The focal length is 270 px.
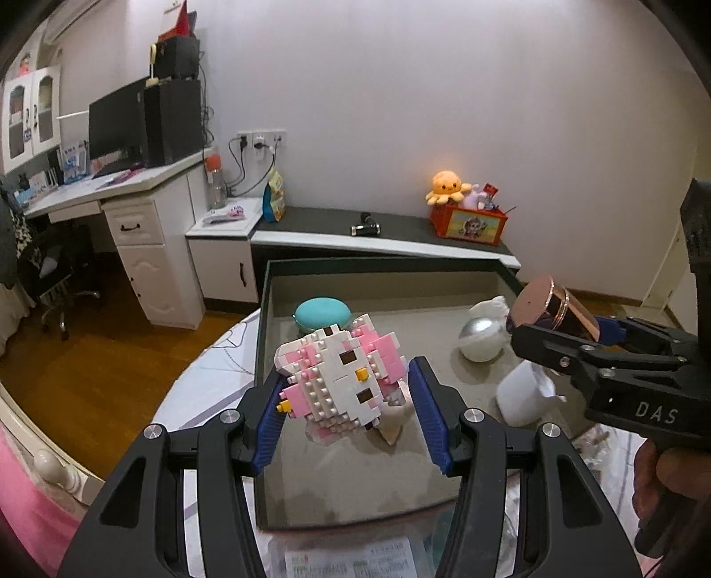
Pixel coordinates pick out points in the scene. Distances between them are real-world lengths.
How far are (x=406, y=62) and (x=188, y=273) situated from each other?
1.32 metres

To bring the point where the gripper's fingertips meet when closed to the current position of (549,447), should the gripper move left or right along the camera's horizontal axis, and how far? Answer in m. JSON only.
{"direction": "right", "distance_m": 0.056}

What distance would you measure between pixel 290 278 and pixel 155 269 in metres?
0.97

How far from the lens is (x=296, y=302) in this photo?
284mm

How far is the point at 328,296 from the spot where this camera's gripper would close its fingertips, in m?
0.16

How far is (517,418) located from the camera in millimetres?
179

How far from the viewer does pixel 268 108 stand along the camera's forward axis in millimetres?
991

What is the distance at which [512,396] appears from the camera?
18.9cm

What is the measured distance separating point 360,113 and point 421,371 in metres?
1.23

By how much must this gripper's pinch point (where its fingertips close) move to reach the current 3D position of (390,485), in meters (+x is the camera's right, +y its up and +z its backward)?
(0.029, -0.099, -0.025)

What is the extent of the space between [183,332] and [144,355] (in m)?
0.23

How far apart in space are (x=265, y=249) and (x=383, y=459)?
3.236ft

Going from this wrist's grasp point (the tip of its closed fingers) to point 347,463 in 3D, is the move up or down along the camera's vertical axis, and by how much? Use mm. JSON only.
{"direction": "down", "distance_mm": 86}

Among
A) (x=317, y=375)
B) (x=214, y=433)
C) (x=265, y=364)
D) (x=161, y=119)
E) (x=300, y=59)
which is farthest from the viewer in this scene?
(x=300, y=59)

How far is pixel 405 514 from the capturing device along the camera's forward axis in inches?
4.05

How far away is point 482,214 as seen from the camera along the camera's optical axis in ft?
3.50

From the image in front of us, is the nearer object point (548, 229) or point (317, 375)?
point (317, 375)

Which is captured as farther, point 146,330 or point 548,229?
point 548,229

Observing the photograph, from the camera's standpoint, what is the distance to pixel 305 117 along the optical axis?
102.6cm

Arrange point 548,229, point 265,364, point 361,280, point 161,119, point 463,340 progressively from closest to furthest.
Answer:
point 265,364 → point 463,340 → point 361,280 → point 161,119 → point 548,229

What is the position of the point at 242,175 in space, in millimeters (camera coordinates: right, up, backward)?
(-515, 571, -1177)

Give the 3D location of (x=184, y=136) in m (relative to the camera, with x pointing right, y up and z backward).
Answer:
(-0.696, 0.662, -0.870)

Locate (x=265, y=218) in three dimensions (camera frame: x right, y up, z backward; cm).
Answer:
(-36.5, 32.9, -114.0)

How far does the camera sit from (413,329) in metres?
0.28

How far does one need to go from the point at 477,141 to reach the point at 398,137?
1.283 feet

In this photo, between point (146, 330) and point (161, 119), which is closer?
point (161, 119)

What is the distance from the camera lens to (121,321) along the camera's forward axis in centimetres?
109.2
